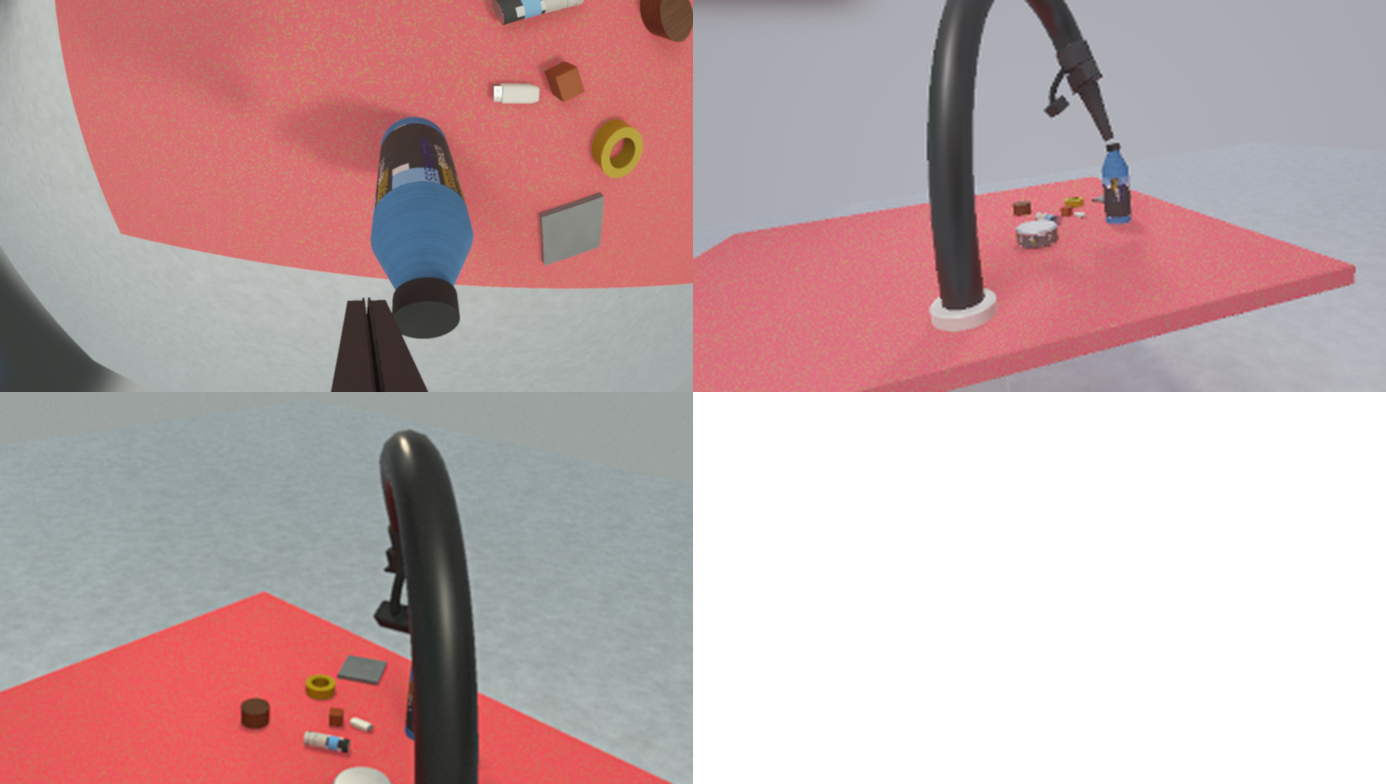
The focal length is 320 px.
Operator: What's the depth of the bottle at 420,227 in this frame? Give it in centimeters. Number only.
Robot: 14.7
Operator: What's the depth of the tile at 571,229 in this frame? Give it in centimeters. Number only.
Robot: 27.7
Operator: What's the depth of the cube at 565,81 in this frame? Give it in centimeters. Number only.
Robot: 19.0
